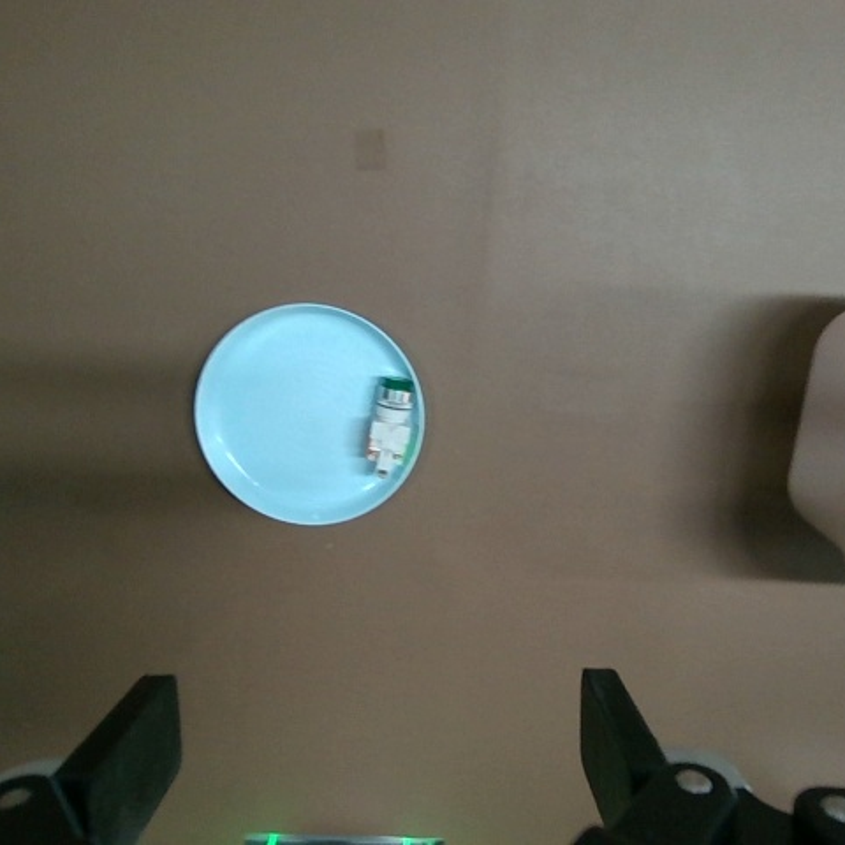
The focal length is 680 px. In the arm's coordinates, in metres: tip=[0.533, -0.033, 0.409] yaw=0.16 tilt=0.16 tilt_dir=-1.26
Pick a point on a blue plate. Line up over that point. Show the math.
Blue plate: pixel (289, 382)
Spot straight below the gripper: (400, 385)
Offset right in the picture ≈ -0.091 m
Offset up in the picture ≈ 0.002 m
Picture right, in the arm's axes = (cos(yaw), sin(yaw)) = (cos(0.16), sin(0.16)) = (0.987, 0.159)
Picture up, in the arm's axes = (-sin(yaw), cos(yaw)) = (-0.159, 0.987)
Move = offset right · picture right + offset up · picture up = -0.091 · (0.987, 0.159) + 0.002 · (-0.159, 0.987) = (-0.090, -0.012) m
New position = tip + move = (0.533, -0.033) + (-0.090, -0.012) = (0.443, -0.045) m
Length of the move = √((-0.090)² + (-0.012)²) = 0.091 m
Lined up to begin with (within 0.02 m)? 0.091 ≥ 0.02, so no
